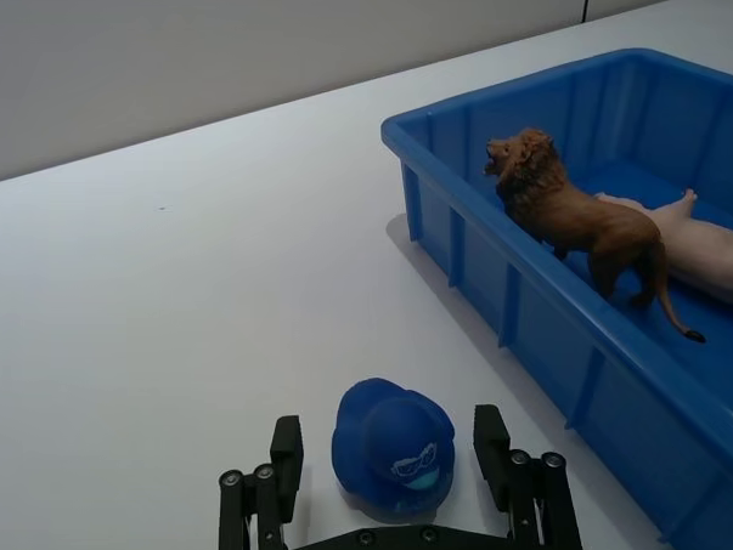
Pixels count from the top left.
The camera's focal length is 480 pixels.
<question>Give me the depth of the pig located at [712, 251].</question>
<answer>~8.2 inches</answer>
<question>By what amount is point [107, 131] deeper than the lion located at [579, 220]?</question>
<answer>~7.9 inches</answer>
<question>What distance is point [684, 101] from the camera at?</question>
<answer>~10.2 inches</answer>
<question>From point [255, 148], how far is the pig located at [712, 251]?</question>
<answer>~12.1 inches</answer>
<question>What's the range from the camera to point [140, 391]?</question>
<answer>~7.9 inches</answer>
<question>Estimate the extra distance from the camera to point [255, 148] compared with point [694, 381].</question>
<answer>~10.3 inches</answer>
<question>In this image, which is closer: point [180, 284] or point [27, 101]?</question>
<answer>point [180, 284]</answer>
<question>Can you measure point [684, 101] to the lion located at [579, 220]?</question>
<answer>~4.9 inches</answer>
